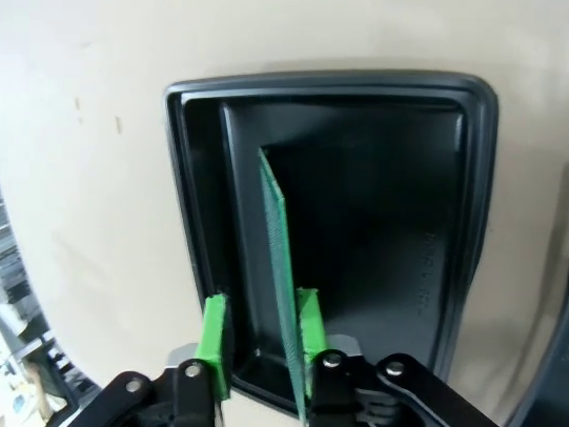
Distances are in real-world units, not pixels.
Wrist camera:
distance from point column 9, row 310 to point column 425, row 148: 259.8 centimetres.
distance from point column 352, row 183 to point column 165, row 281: 17.8 centimetres.
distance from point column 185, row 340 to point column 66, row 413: 263.6 centimetres.
